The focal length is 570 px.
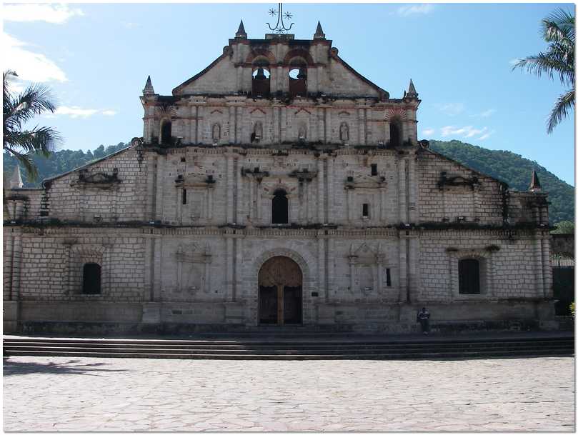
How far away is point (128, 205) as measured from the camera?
2948 centimetres

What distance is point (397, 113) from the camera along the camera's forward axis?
30.7m

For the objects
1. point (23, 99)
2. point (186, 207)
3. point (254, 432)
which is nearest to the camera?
point (254, 432)

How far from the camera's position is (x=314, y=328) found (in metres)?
28.4

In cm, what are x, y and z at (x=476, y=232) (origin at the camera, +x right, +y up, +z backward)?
(988, -79, -3008)

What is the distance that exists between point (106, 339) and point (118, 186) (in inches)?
328

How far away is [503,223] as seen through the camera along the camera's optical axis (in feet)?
99.6

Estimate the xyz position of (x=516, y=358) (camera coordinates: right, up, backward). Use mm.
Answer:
(9078, -5606, -22781)

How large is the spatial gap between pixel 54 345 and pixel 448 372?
1598cm

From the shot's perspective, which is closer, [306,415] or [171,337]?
[306,415]

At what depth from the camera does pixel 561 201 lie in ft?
245

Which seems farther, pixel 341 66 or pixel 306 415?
pixel 341 66

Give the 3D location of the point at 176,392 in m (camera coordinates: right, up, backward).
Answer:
(-2.99, -4.64, -15.16)

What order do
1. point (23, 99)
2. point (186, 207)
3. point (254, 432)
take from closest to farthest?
point (254, 432)
point (23, 99)
point (186, 207)

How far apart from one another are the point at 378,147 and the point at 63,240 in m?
16.9

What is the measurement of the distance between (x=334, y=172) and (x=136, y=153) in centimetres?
1041

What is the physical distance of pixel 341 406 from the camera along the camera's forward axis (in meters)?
13.5

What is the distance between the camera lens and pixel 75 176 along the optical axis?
29.8 metres

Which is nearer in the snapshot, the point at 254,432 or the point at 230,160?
the point at 254,432

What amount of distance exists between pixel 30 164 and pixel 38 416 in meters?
16.4

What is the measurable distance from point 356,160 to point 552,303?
12.7 m

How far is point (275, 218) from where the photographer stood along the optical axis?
30.0 m

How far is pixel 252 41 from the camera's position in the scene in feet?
101
